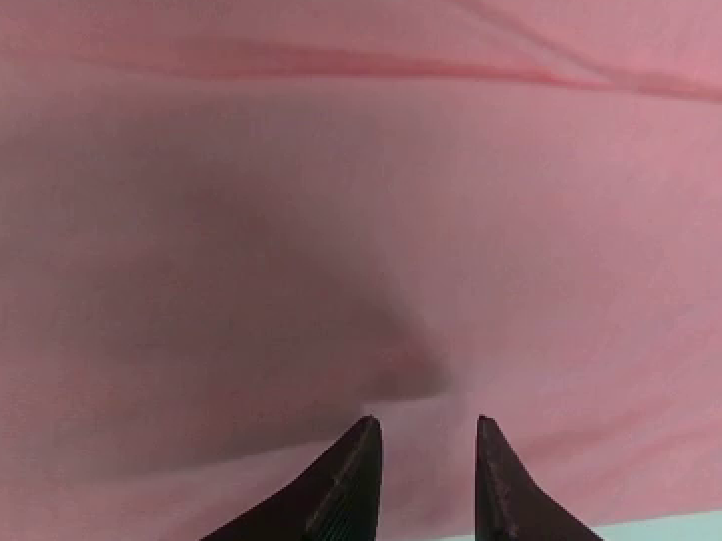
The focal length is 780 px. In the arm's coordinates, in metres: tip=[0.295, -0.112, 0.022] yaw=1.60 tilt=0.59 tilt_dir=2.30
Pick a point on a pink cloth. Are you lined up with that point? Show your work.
Pink cloth: at (679, 168)
Where the gripper would land: (401, 402)
Error right in the picture ≈ 0.061 m
Error up in the picture ≈ 0.041 m
Picture right, in the arm's axes = (cos(yaw), sin(yaw)) = (cos(1.60), sin(1.60)) = (-0.029, 1.000)
Picture up, in the arm's axes = (-sin(yaw), cos(yaw)) = (-1.000, -0.029)
Move = error right × picture right + error up × picture up = 0.061 × (-0.029, 1.000) + 0.041 × (-1.000, -0.029) = (-0.043, 0.060) m
Target = tip + move = (0.295, -0.112) + (-0.043, 0.060) = (0.252, -0.052) m
Length of the move = √((-0.043)² + 0.060²) = 0.074 m
Lined up (within 0.02 m)? 0.074 ≥ 0.02, so no
